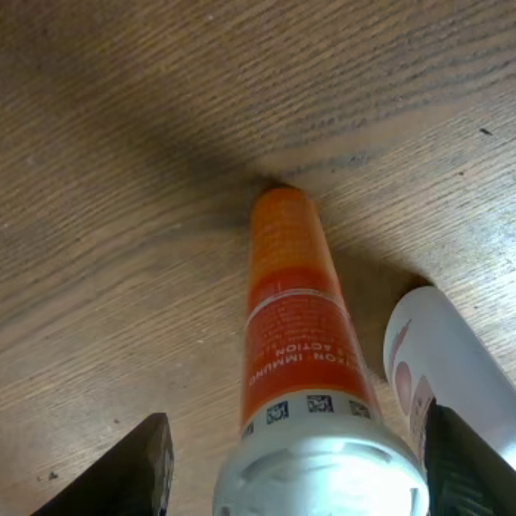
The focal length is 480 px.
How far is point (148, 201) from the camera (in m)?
0.19
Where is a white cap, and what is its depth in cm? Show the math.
Position in the image: (322, 473)
Edge pixels: (221, 472), (420, 472)
Size in the image = 420 - 221 = 199 px
Physical size: about 3.0 cm
Distance = focal length * physical size / size in the image = 480 * 3.0 / 199 = 7.2 cm
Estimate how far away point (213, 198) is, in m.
0.19
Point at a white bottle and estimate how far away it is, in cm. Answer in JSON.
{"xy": [440, 363], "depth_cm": 16.7}
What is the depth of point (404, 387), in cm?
18.9
